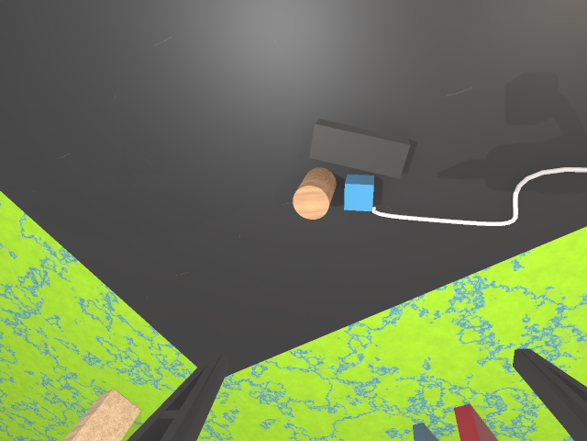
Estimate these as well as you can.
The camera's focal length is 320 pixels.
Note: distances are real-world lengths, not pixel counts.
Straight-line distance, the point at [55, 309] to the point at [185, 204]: 2050 millimetres.
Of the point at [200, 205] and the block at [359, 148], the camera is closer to the block at [359, 148].
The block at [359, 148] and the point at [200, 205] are 246 millimetres apart.
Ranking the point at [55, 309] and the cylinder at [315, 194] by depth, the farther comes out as the point at [55, 309].
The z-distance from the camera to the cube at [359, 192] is 364 millimetres.
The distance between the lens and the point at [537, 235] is 366 millimetres.
